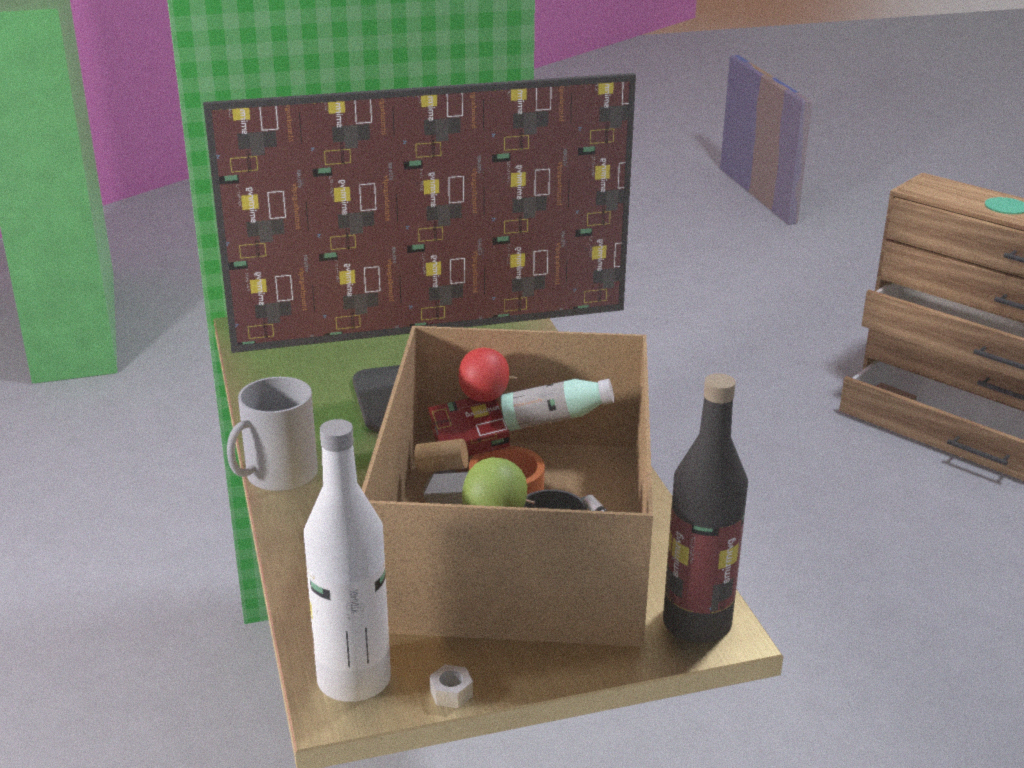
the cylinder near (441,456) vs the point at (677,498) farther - The cylinder near (441,456).
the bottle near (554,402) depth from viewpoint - 161 cm.
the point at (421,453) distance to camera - 157 cm.
